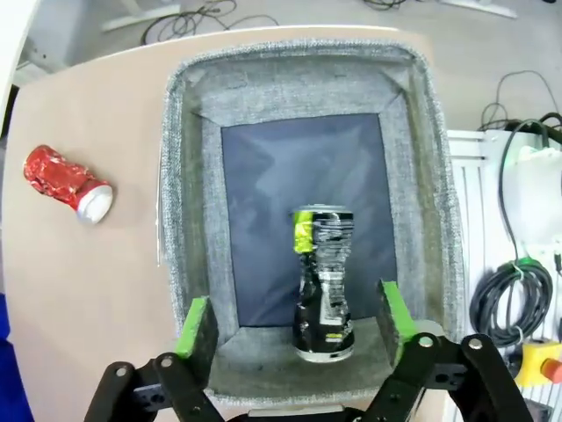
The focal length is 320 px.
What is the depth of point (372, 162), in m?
0.301
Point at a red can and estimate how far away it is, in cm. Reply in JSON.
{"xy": [67, 182], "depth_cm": 29.2}
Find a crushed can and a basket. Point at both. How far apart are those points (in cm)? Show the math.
Crushed can: at (324, 294), depth ≈ 25.3 cm
Basket: at (180, 176), depth ≈ 24.8 cm
Offset in the image plane ≈ 15.2 cm
Depth offset = 25.3 - 24.8 = 0.5 cm
Distance = sqrt(offset in the image plane^2 + depth offset^2) = sqrt(15.2^2 + 0.5^2) = 15.2 cm
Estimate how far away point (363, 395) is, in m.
0.212
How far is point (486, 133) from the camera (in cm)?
43.5
